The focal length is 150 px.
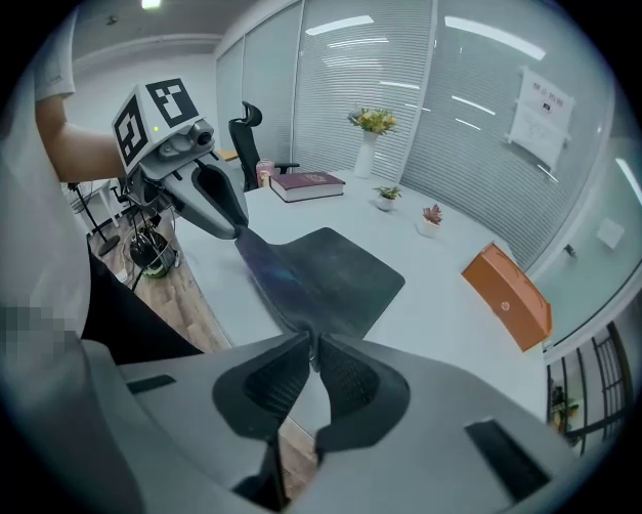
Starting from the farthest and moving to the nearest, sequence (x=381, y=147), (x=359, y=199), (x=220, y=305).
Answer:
(x=381, y=147) → (x=359, y=199) → (x=220, y=305)

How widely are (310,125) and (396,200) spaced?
1.145 metres

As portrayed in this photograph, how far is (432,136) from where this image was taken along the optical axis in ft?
2.188

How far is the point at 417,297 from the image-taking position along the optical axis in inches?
9.49

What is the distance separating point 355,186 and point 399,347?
0.617 meters

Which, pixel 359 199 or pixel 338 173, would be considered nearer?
pixel 359 199

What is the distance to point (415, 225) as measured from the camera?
43.5 centimetres

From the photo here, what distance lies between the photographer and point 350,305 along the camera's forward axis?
217 mm

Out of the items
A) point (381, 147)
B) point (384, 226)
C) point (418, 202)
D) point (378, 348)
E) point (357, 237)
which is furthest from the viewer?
point (381, 147)

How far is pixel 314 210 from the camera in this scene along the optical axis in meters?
0.419

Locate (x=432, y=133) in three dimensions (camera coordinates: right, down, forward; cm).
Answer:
(66.9, -73.6, 65.6)

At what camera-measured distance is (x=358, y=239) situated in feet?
1.126

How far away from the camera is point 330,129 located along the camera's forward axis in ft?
3.430

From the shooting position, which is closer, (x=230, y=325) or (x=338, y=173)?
(x=230, y=325)

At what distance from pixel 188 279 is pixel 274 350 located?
4.630ft

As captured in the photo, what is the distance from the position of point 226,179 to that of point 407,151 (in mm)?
1084

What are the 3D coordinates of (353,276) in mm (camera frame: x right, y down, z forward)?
(56, 34, 258)

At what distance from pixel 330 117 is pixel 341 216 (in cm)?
116.0

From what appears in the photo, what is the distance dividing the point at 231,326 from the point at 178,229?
1.017 ft

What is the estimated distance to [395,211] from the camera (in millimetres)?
492

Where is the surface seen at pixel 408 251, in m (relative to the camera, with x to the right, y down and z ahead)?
(0.203, -0.013, 0.333)

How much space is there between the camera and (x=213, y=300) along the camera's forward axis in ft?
0.639

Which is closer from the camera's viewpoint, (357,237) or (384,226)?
(357,237)
